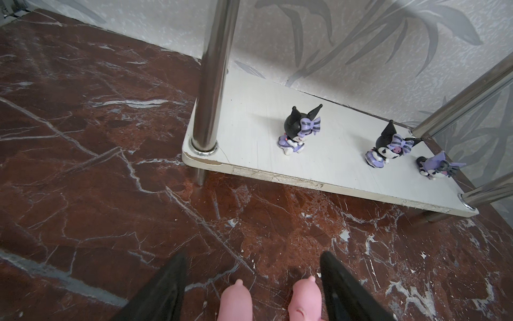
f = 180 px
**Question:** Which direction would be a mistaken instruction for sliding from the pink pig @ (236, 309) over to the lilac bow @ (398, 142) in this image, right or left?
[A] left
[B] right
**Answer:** A

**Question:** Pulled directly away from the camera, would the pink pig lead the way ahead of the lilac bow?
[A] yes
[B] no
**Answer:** B

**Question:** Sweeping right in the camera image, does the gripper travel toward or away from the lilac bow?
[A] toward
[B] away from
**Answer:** A

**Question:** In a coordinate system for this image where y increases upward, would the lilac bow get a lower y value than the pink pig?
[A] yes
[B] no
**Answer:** B

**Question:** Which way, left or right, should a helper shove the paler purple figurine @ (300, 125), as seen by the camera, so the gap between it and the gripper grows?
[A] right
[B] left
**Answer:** A

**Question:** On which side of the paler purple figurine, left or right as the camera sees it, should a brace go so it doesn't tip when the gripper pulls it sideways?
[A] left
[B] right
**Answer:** A

